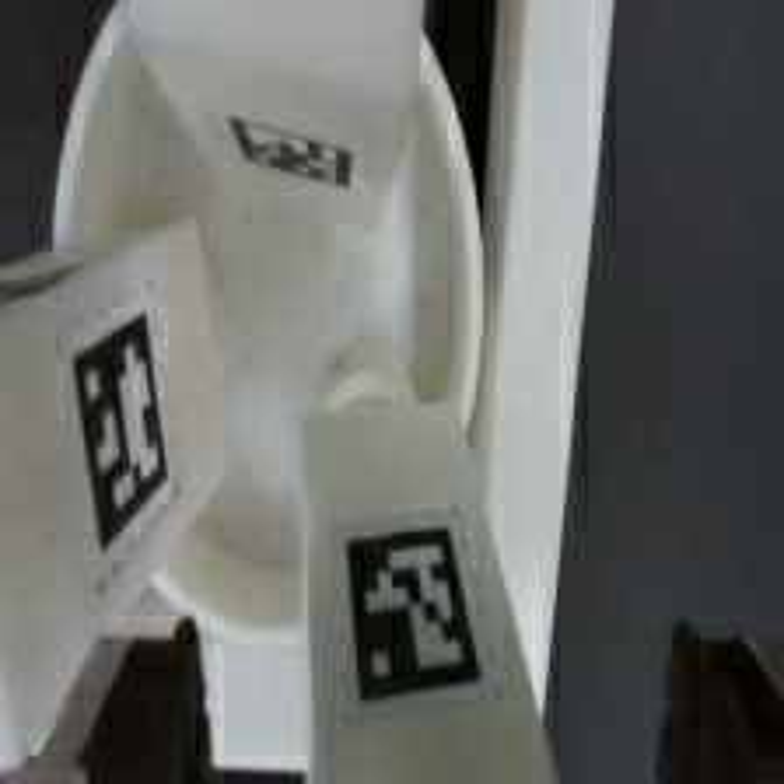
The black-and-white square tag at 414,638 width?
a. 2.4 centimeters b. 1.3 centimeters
a
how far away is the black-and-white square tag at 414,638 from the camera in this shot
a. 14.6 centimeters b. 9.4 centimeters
b
